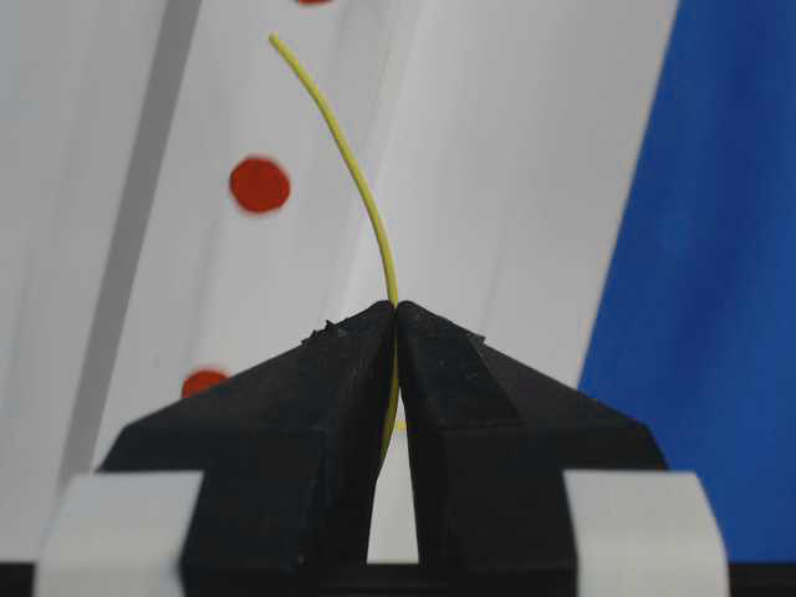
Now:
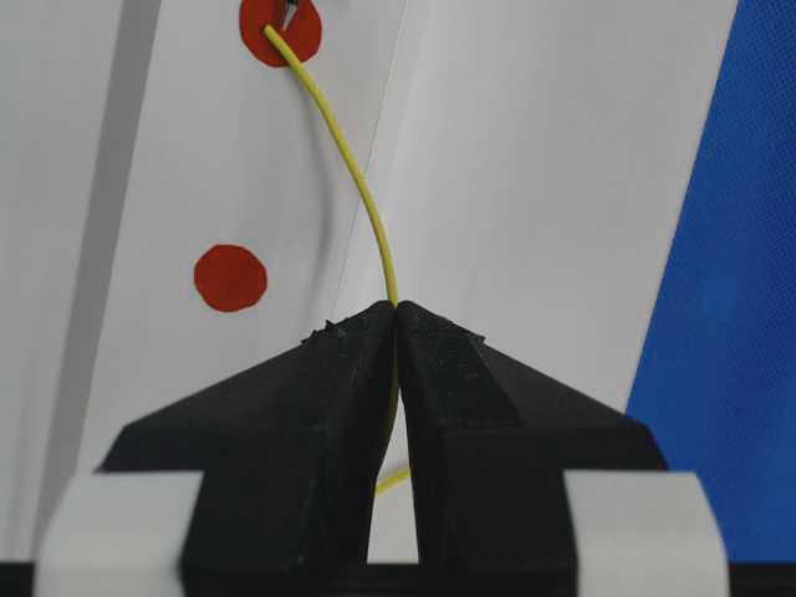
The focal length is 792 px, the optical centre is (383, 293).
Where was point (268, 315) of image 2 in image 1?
[287, 222]
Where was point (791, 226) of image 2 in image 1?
[730, 181]
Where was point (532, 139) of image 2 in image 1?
[512, 98]
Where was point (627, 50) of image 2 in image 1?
[592, 27]
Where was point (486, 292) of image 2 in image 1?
[470, 228]
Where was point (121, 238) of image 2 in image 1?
[168, 151]
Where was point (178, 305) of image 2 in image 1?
[213, 210]
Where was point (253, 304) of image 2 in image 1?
[275, 211]
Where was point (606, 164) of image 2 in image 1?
[573, 122]
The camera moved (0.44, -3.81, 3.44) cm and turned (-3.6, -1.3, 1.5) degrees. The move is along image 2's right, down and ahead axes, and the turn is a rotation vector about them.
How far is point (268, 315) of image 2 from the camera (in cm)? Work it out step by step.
Same point in image 1: (287, 222)
Lens distortion: small
Corrected for the turn = (287, 222) rotated by (3.6, 1.3, -1.5) degrees = (302, 174)
Disparity in y = 174 − 315 = -141 px
Pixels from centre = 174 − 293 = -119 px
Depth = (focal length × move down − pixels from centre × move ahead) / disparity = (792 × (-3.81) − (-119) × 3.44) / (-141) = (-3017.52 − (-409.36)) / (-141) = -2608.16 / (-141) = 18.5 cm
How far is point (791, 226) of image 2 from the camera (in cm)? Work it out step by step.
Same point in image 1: (730, 181)
Lens distortion: small
Corrected for the turn = (730, 181) rotated by (3.6, 1.3, -1.5) degrees = (752, 119)
Disparity in y = 119 − 226 = -107 px
Pixels from centre = 119 − 293 = -174 px
Depth = (focal length × move down − pixels from centre × move ahead) / disparity = (792 × (-3.81) − (-174) × 3.44) / (-107) = (-3017.52 − (-598.56)) / (-107) = -2418.96 / (-107) = 22.6 cm
